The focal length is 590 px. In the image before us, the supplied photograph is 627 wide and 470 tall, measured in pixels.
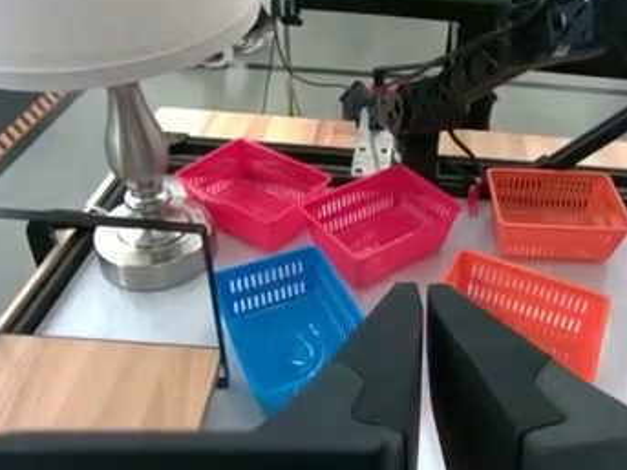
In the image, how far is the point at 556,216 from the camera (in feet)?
2.293

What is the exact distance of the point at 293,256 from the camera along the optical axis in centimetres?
60.3

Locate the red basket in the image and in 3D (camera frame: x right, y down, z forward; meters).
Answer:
(381, 218), at (0.083, -0.020, 0.713)

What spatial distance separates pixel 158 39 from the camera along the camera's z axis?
423 mm

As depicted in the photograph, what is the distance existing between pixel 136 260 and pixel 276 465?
614 mm

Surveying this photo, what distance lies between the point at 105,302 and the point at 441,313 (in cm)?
57.4

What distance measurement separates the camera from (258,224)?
0.661m

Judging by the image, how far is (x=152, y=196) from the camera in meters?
0.616

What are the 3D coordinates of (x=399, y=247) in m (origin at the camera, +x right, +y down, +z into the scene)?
(0.092, 0.013, 0.627)

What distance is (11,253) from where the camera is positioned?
1938mm

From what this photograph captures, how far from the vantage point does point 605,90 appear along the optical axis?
2747 mm

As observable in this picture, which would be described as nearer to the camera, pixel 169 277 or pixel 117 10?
pixel 117 10

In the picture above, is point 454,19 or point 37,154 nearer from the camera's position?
point 454,19

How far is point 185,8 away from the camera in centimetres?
42.6

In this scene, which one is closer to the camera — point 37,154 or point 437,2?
point 437,2

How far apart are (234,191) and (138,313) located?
21.7 cm

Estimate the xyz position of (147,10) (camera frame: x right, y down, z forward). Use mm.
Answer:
(-114, -155, 412)

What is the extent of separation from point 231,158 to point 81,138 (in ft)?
6.214
